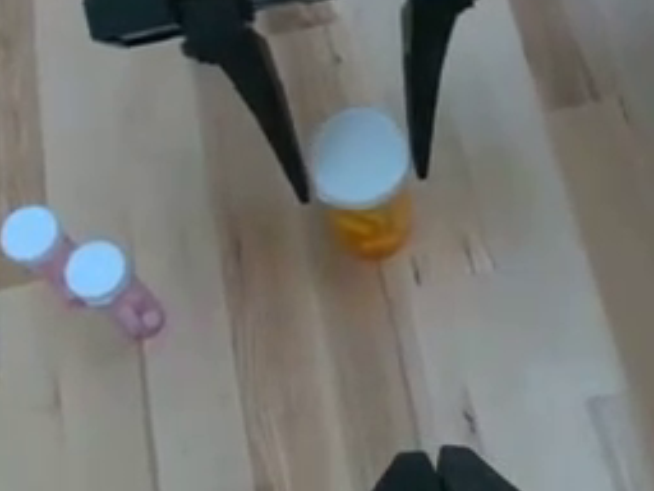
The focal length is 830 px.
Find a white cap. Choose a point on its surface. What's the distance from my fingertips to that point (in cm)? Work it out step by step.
Where the fingertips would meet: at (422, 486), depth ≈ 10.9 cm
White cap: at (361, 149), depth ≈ 35.1 cm
Forward = object depth - fingertip depth = 35.1 - 10.9 = 24.2 cm
Right of the fingertips ≈ -0.2 cm
Down from the fingertips ≈ -10.1 cm
Total distance = √(forward² + right² + down²) = √(24.2² + (-0.2)² + (-10.1)²) = 26.2 cm
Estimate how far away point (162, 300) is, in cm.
41.4
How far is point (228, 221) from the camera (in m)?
0.423
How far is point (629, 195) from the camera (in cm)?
40.2
